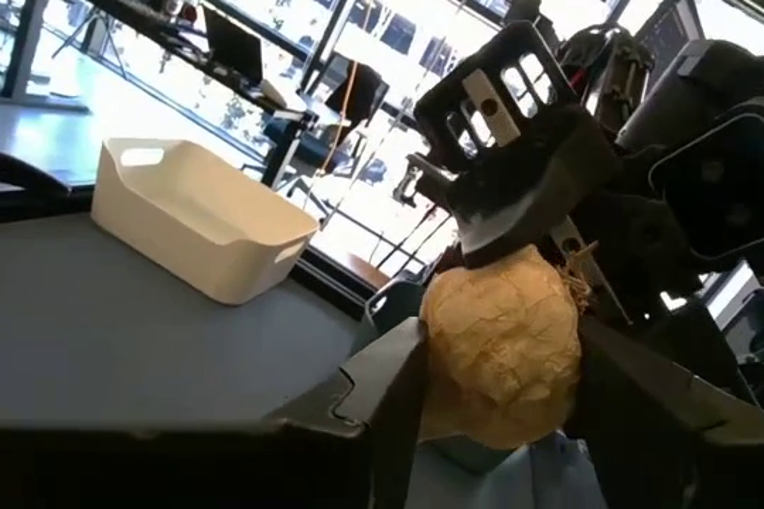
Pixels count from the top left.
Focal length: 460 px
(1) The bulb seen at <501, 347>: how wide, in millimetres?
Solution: 31 millimetres
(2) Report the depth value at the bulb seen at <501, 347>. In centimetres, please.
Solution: 8.9 centimetres
